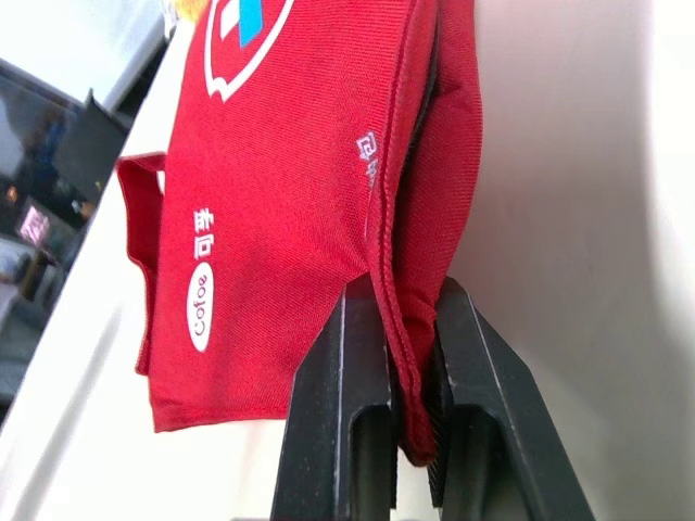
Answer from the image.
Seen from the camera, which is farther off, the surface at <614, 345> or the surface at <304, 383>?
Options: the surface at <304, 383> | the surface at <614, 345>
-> the surface at <614, 345>
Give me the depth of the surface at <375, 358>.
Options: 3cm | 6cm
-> 6cm
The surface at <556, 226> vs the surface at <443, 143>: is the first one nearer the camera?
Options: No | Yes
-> No
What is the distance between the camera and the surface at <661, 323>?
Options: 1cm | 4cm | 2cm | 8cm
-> 8cm
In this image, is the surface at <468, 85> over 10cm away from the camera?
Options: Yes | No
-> No
